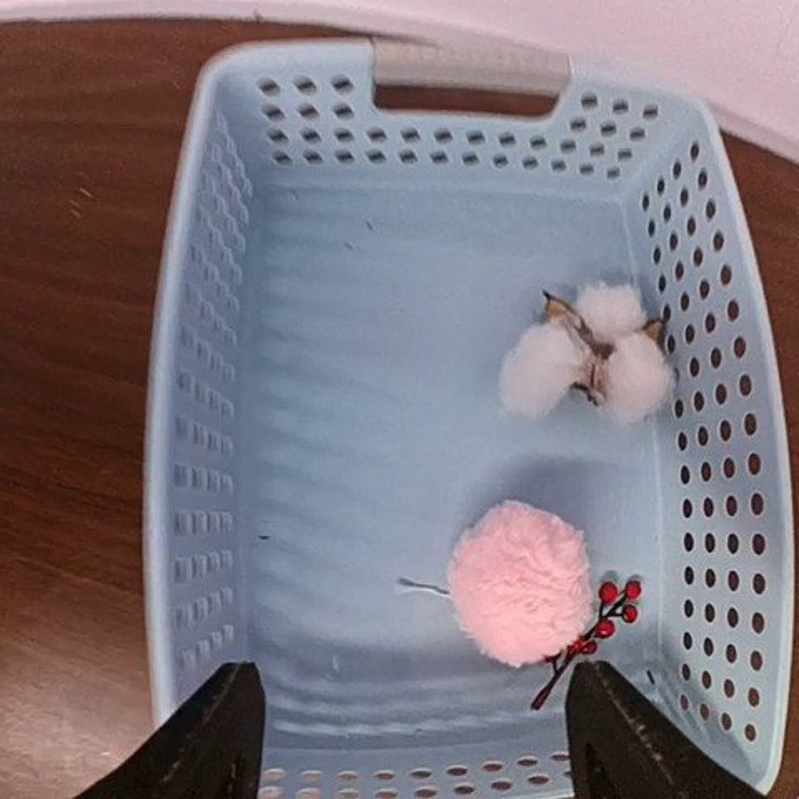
**Turn the image a quarter turn counterclockwise. Which of the pink pompom or the white cotton boll would then be further right?**
the pink pompom

**Relative to the white cotton boll, which way, right or left in the camera view, is the gripper's sideways misalignment?**
left

**To put the basket at pixel (207, 418) dead centre, is aiming the camera a bit more to the left the correct fix?**
yes

